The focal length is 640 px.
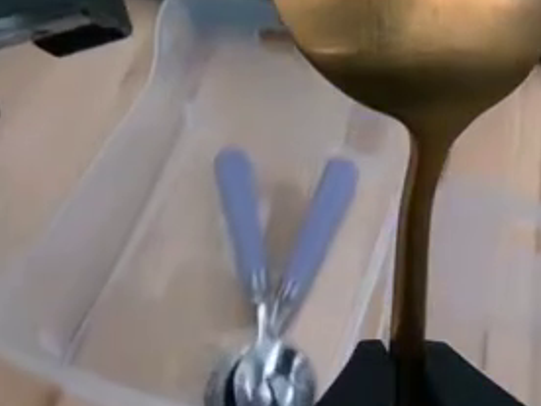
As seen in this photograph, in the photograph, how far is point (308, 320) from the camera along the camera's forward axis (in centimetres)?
30.7

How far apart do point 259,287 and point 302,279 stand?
22mm

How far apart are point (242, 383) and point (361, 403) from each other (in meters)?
0.21

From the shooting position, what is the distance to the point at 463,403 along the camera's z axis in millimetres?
77

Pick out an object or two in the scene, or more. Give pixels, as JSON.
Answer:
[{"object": "clear containers", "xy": [181, 236]}]

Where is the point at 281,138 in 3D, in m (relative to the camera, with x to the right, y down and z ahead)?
(0.008, -0.037, 0.379)

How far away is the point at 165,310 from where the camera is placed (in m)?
0.32

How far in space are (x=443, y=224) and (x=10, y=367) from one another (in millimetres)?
225

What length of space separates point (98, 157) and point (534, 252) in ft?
0.81

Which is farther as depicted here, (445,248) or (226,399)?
(445,248)

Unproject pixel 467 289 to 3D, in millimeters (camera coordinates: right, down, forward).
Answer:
(101, 44, 312)

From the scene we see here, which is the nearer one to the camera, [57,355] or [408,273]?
[408,273]

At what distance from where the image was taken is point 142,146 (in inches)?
14.93

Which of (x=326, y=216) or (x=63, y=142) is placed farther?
(x=63, y=142)

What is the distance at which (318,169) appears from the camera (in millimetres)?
363

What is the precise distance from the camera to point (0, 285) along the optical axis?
32.9 cm

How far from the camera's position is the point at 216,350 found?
301 mm

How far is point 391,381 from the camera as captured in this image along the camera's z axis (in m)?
0.09
